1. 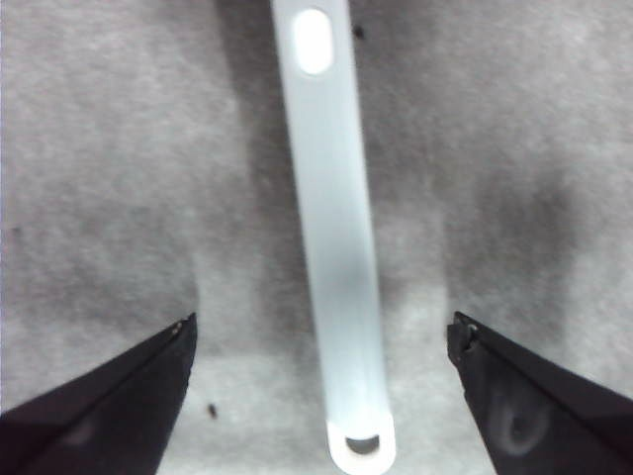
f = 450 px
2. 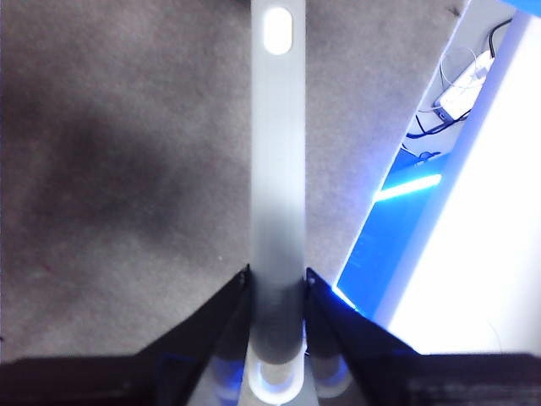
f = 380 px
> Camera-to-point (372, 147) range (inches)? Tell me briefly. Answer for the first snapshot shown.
5.3 inches.
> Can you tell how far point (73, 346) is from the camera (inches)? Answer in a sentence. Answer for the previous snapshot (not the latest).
The camera is 5.3 inches from point (73, 346).
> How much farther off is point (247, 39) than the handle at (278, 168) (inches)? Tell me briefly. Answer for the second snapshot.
Estimated 4.4 inches.
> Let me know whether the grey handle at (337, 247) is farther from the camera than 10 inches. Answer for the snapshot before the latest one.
no
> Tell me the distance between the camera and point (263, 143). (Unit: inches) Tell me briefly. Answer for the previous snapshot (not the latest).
Estimated at 5.3 inches.
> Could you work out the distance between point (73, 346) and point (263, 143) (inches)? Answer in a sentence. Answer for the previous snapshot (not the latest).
It comes to 3.3 inches.
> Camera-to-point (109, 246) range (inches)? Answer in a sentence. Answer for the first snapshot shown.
Its depth is about 5.3 inches.
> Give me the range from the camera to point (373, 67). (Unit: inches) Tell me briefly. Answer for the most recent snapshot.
Looks like 9.1 inches.
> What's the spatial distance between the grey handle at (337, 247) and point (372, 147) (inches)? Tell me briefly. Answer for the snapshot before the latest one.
~1.4 inches
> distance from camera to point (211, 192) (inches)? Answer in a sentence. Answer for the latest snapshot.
I'd say 8.5 inches.
